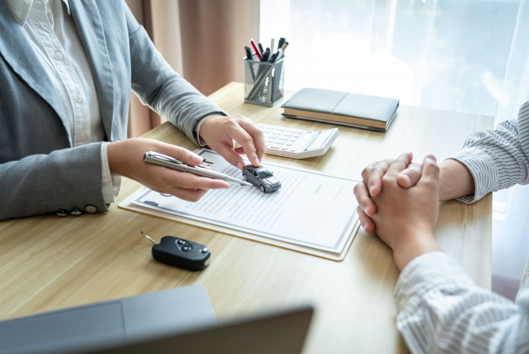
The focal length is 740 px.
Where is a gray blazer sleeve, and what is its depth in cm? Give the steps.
Position in the image: (165, 85)
Opposite edges: (126, 9), (198, 145)
Apparent size = sqrt((198 - 126)^2 + (145 - 9)^2) = 154 px
True size: about 24.7 cm
Distance = focal length * true size / apparent size = 740 * 24.7 / 154 = 118.7 cm
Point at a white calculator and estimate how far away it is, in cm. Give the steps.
Position in the image: (297, 141)
Opposite edges: (264, 139), (332, 142)
Apparent size = sqrt((332 - 264)^2 + (142 - 139)^2) = 68 px
True size: about 10.0 cm
Distance = focal length * true size / apparent size = 740 * 10.0 / 68 = 108.8 cm
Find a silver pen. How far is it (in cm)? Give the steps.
Position in the image: (187, 168)
Opposite edges: (143, 155), (250, 185)
Apparent size = sqrt((250 - 143)^2 + (185 - 155)^2) = 111 px
True size: about 13.6 cm
Distance = focal length * true size / apparent size = 740 * 13.6 / 111 = 90.7 cm
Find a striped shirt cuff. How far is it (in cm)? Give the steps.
Position in the image: (428, 278)
Opposite edges: (395, 292), (460, 265)
Apparent size = sqrt((460 - 395)^2 + (292 - 265)^2) = 70 px
True size: about 7.4 cm
Distance = focal length * true size / apparent size = 740 * 7.4 / 70 = 78.2 cm
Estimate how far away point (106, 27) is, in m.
1.100
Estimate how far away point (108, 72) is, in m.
1.086
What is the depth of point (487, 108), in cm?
162.4
